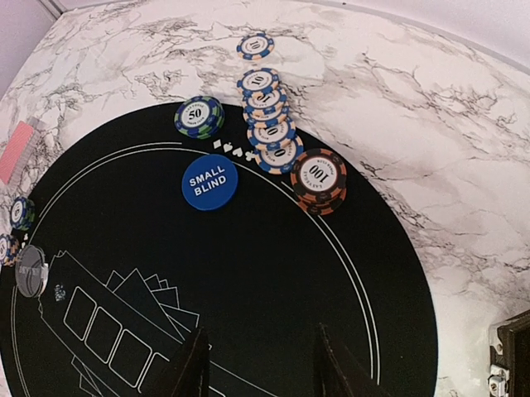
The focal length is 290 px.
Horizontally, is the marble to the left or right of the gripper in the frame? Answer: right
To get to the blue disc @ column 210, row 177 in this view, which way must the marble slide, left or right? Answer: left
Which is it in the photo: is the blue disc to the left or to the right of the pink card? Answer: right
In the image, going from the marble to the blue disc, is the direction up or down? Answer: down
